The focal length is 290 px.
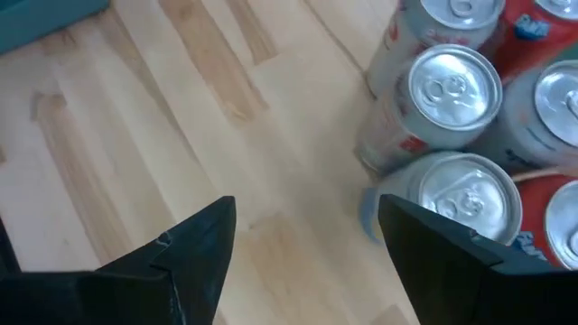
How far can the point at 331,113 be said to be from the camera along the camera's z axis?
0.970ft

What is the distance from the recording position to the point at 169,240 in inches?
2.77

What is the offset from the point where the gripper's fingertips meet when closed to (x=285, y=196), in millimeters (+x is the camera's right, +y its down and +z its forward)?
(-12, 15, 169)

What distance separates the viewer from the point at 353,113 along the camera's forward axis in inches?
11.63

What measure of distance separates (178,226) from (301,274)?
0.206 m

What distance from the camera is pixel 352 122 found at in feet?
0.963

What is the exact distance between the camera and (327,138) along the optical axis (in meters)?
0.290

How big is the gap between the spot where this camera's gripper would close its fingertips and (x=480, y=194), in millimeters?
104

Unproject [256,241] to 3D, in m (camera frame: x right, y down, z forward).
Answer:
(-0.027, 0.073, 0.269)

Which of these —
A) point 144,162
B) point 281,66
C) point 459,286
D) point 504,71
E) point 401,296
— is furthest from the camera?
point 281,66

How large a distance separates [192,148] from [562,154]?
0.913ft

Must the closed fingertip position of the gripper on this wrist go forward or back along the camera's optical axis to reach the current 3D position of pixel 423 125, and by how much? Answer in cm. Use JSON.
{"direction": "forward", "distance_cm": 6.0}

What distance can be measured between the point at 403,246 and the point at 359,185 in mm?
192

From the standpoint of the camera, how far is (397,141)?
0.197 metres

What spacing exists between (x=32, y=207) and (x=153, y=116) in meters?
0.139

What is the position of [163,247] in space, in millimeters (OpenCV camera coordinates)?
(-28, 20, 67)

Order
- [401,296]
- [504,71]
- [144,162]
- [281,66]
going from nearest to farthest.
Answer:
[504,71] → [401,296] → [144,162] → [281,66]

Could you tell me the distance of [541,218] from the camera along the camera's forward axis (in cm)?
15.4

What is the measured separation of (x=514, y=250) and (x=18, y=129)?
397 mm

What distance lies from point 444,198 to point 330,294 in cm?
15.0

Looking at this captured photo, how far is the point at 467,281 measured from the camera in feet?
0.208

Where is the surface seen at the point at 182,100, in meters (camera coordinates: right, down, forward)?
(-0.106, -0.062, 0.299)

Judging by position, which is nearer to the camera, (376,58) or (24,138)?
(376,58)

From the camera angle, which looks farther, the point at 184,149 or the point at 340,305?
the point at 184,149

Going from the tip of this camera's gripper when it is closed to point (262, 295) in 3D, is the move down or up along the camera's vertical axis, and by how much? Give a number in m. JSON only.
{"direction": "down", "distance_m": 0.100}

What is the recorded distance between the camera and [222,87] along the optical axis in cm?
30.3

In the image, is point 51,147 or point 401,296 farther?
point 51,147
